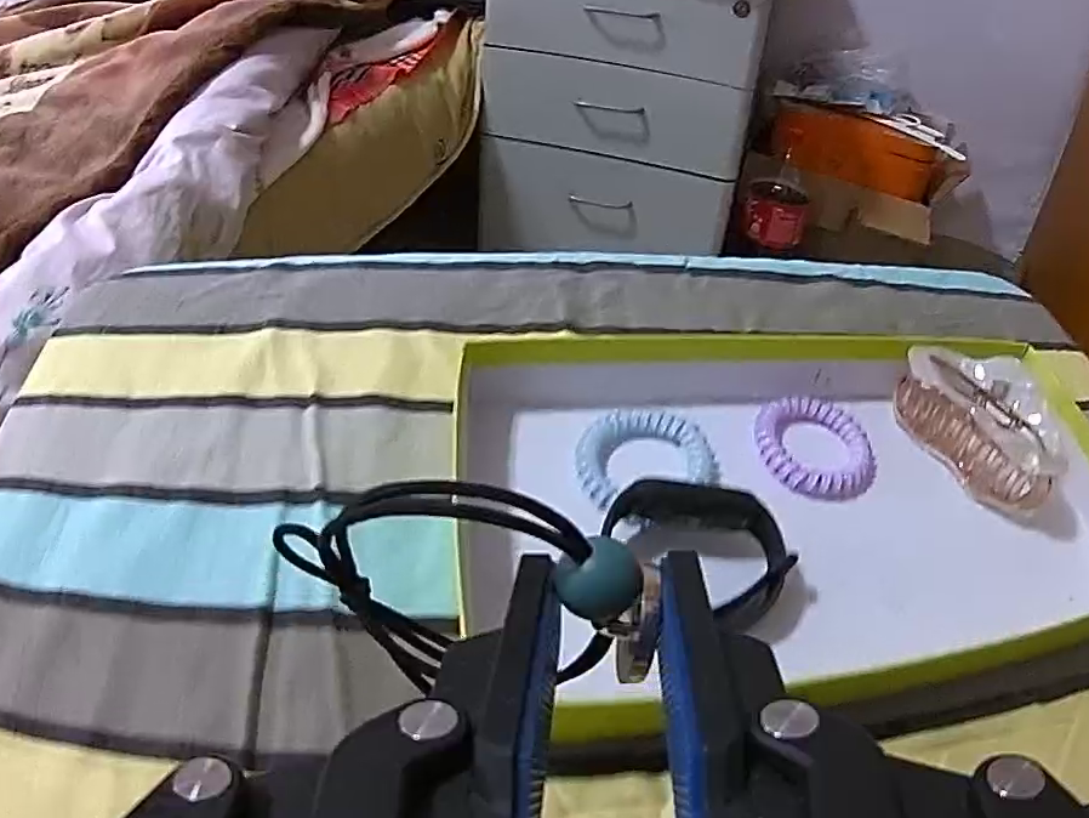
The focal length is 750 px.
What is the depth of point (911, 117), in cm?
121.8
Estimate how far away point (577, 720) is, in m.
0.19
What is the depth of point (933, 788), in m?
0.07
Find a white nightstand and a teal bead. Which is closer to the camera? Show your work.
White nightstand: pixel (625, 43), depth ≈ 92.0 cm
Teal bead: pixel (604, 585), depth ≈ 10.8 cm
Compare the depths: 10.8 < 92.0
Closer: teal bead
